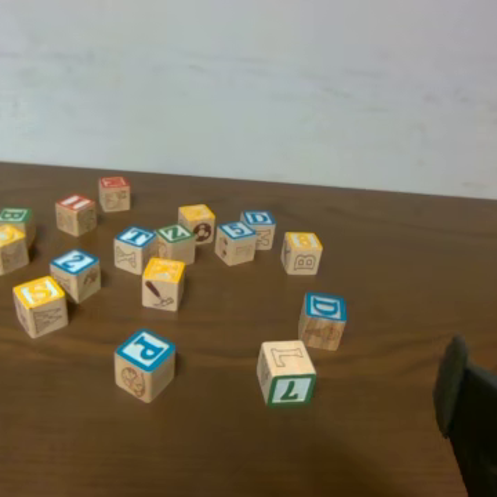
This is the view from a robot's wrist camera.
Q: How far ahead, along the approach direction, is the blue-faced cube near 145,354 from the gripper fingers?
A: 165 millimetres
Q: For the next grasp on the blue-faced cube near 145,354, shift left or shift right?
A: Left
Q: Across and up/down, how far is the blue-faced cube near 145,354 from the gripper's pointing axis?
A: Left 41 millimetres / down 115 millimetres
